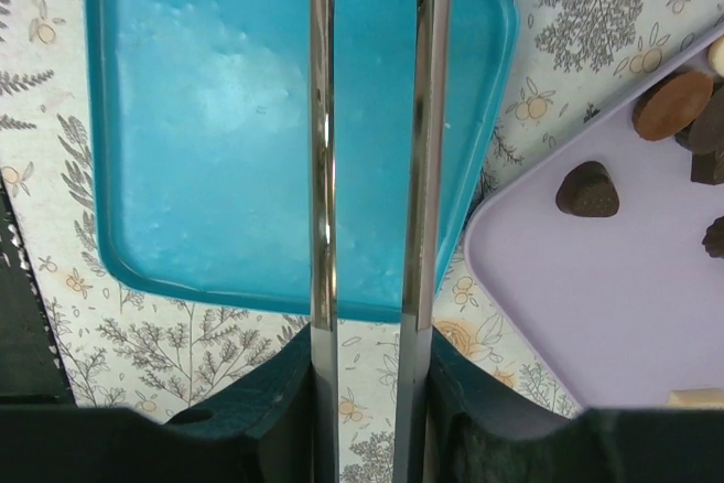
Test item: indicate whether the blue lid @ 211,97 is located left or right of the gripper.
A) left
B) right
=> A
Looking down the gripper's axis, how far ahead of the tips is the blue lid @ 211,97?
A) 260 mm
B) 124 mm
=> B
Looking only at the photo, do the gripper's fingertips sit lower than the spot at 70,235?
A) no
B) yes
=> B
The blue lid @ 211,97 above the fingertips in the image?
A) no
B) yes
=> B
